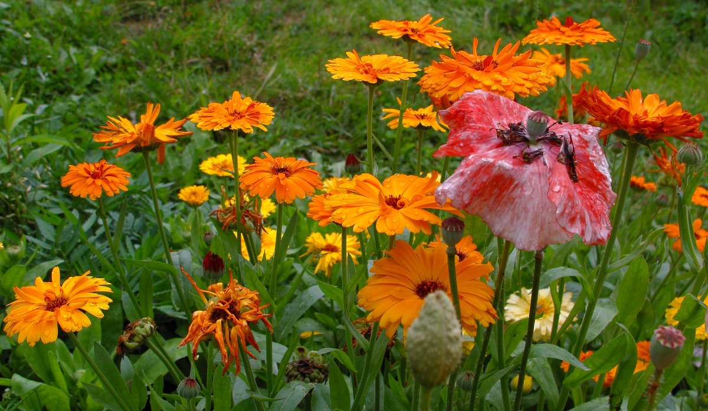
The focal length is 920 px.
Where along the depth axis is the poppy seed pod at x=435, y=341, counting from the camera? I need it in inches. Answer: 12.9 inches.
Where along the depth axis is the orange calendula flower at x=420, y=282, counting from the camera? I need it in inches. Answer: 17.1 inches.
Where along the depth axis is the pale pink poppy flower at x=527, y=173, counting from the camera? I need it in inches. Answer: 15.4 inches.
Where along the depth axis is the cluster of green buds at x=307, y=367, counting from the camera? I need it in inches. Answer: 20.0 inches.
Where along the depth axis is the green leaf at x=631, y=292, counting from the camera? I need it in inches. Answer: 21.6 inches.
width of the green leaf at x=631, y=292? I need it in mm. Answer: 18 millimeters.
